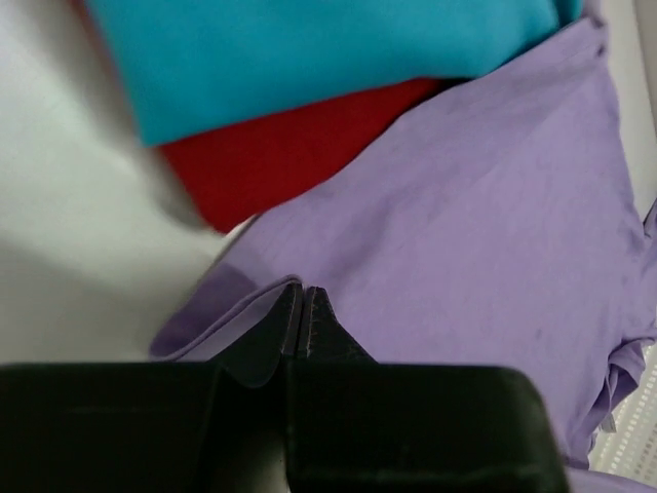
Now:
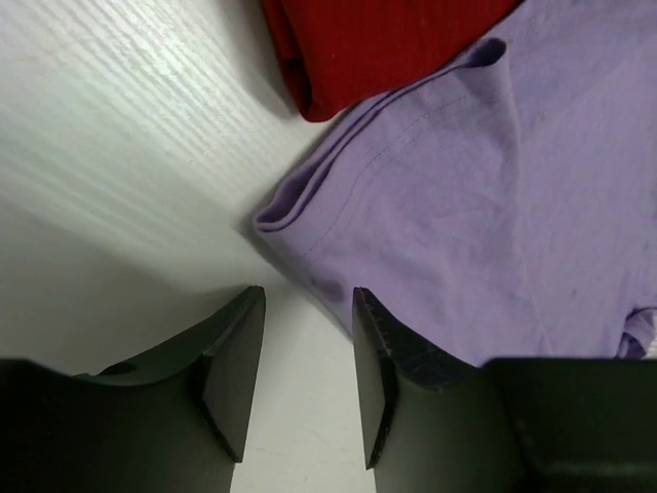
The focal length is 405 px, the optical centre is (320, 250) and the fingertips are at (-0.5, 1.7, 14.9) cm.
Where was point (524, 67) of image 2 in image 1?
[419, 164]
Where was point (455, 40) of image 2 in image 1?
[338, 156]
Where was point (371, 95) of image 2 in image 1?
[262, 210]
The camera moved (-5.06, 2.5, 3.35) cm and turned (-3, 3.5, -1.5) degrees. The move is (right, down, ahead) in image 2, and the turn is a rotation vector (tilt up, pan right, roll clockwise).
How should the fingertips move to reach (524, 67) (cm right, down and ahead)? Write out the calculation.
In image 1: (419, 164)
Lens distortion: small
Without the rotation = (419, 164) rotated by (3, -3.5, 1.5) degrees = (397, 145)
Parallax in x = 397 − 524 = -127 px
Pixels from centre = 397 − 320 = 77 px
Depth = (focal length × move right − pixels from centre × move ahead) ÷ parallax = (405 × (-5.06) − 77 × 3.35) ÷ (-127) = (-2049.3 − 257.95) ÷ (-127) = -2307.25 ÷ (-127) = 18.2 cm
Right of the camera ≈ 9.3 cm
Down from the camera ≈ -8.4 cm
Offset = (right, down, depth) − fingertips = (9.3, -8.4, 18.2) − (-0.5, 1.7, 14.9) = (9.8, -10.1, 3.3) cm
Would closing now pinch that exact spot? no
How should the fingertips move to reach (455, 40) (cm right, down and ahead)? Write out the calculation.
In image 1: (338, 156)
Lens distortion: small
Without the rotation = (338, 156) rotated by (3, -3.5, 1.5) degrees = (316, 134)
Parallax in x = 316 − 455 = -139 px
Pixels from centre = 316 − 320 = -4 px
Depth = (focal length × move right − pixels from centre × move ahead) ÷ parallax = (405 × (-5.06) − (-4) × 3.35) ÷ (-139) = (-2049.3 − (-13.4)) ÷ (-139) = -2035.9 ÷ (-139) = 14.6 cm
Right of the camera = (x − centre x) × depth ÷ focal length = (455 − 320) × 14.6 ÷ 405 = 4.9 cm
Down from the camera = (y − centre y) × depth ÷ focal length = (40 − 250) × 14.6 ÷ 405 = -7.6 cm
Offset = (right, down, depth) − fingertips = (4.9, -7.6, 14.6) − (-0.5, 1.7, 14.9) = (5.4, -9.3, -0.3) cm
Would closing now pinch that exact spot? no
